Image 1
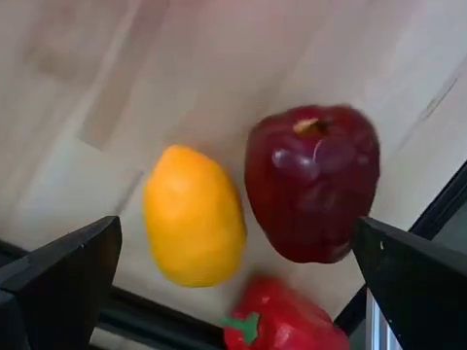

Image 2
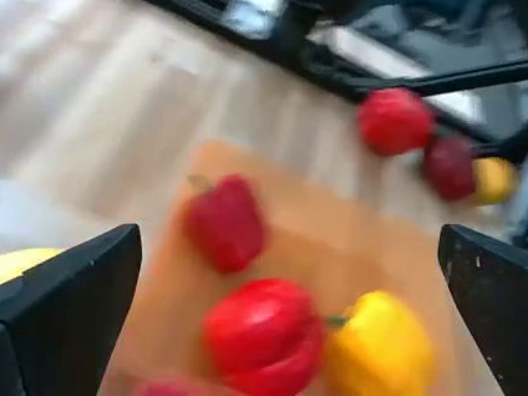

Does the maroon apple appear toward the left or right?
right

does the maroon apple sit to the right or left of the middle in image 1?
right

